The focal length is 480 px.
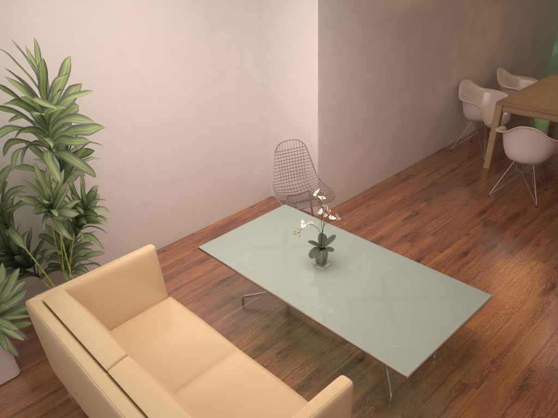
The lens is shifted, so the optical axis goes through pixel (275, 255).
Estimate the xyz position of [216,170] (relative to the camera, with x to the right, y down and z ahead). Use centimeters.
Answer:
(-59, -87, 486)

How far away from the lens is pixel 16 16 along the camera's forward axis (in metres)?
3.18

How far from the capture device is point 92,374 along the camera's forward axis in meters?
2.32

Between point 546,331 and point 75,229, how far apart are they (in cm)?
349

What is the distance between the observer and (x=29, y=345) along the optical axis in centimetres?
367

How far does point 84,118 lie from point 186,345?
4.91 ft

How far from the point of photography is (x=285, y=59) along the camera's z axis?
14.9 feet

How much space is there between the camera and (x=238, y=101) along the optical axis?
4727 millimetres

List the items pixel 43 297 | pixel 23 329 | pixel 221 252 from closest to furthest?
pixel 43 297 < pixel 221 252 < pixel 23 329

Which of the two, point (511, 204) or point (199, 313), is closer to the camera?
point (199, 313)

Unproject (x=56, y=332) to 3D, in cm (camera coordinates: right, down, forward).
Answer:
(-117, 41, 258)

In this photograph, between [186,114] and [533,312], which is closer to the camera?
[533,312]

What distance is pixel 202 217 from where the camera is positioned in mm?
4963

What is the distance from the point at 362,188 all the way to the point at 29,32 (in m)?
3.58

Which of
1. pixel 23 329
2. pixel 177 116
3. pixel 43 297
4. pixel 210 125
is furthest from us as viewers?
pixel 210 125

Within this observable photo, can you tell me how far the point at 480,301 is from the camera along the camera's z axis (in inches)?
118

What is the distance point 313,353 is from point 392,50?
10.9 ft

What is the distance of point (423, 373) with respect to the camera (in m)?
3.25

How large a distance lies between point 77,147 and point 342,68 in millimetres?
2506

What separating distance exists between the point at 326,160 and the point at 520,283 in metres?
2.13

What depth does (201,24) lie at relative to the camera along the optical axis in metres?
4.13

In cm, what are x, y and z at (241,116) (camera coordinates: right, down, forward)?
(-34, -140, 481)

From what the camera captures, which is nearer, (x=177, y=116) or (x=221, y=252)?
(x=221, y=252)
